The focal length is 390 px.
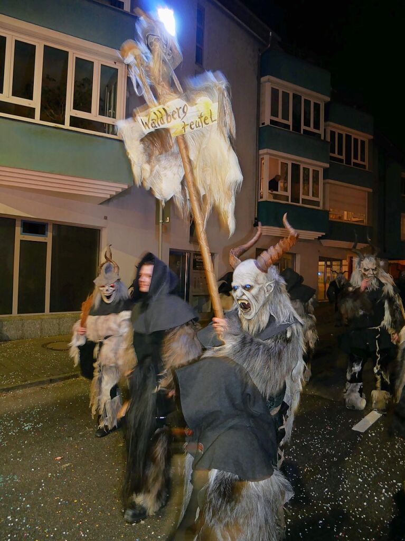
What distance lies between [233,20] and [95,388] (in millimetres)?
16746

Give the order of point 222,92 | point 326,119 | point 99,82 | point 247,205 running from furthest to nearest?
point 326,119 > point 247,205 > point 99,82 > point 222,92

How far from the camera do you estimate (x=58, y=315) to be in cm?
1076

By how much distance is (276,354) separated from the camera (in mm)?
2430

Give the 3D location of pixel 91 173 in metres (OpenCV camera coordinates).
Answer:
(-2.84, -2.48, 9.95)

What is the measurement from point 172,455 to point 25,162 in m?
7.83

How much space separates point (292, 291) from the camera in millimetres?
6309

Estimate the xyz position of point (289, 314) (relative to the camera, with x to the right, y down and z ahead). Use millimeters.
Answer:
(603, 301, 2703)

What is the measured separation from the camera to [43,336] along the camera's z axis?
33.8ft

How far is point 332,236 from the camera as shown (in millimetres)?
19609

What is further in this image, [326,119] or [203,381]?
[326,119]

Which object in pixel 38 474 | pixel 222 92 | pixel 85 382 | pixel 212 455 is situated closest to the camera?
pixel 212 455

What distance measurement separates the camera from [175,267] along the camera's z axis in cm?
1429

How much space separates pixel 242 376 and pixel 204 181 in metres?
1.71

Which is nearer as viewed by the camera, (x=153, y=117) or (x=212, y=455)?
(x=212, y=455)

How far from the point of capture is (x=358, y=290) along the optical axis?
575 cm

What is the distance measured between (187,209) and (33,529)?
278cm

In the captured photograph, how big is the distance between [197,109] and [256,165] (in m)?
14.9

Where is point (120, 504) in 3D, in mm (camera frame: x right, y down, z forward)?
(-685, 1955, 3270)

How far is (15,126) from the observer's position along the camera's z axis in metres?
9.06

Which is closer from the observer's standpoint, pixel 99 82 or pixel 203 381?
pixel 203 381

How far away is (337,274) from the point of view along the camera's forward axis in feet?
59.7

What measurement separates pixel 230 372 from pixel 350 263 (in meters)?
20.1
